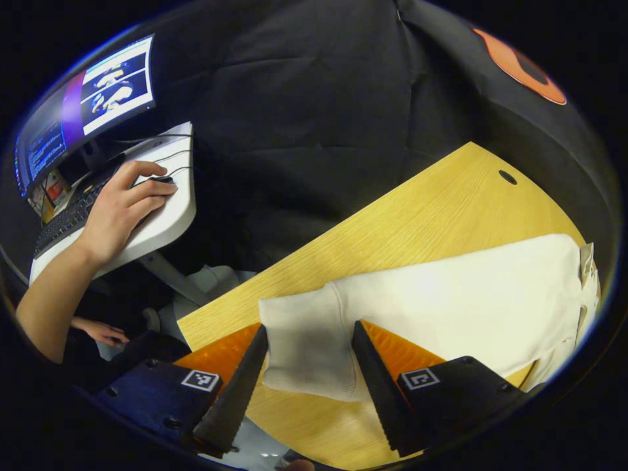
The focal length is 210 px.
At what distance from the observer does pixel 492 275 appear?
0.159 meters

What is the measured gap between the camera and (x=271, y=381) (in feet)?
0.375

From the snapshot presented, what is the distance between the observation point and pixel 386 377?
68mm

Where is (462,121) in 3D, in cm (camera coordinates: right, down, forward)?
(47.6, -42.2, 44.8)

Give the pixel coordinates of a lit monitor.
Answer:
(83, 111)

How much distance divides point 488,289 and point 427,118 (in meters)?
0.696

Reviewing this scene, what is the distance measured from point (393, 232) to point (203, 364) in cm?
21.1

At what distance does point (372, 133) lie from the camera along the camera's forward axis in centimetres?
60.1

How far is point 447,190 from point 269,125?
52.2cm

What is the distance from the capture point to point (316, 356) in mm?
129

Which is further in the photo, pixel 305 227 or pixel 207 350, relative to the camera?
pixel 305 227

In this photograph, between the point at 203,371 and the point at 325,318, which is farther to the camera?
the point at 325,318

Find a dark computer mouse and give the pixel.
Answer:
[161,179]

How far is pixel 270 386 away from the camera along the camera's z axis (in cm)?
11.3

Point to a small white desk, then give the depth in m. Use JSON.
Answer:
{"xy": [168, 212], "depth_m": 0.196}

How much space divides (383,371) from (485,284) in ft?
0.541

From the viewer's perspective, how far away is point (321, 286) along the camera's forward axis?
17.4 cm

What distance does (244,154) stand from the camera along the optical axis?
60.1 centimetres

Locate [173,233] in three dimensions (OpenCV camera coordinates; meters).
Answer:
(-0.154, -0.003, 0.192)

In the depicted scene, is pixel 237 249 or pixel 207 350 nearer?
pixel 207 350
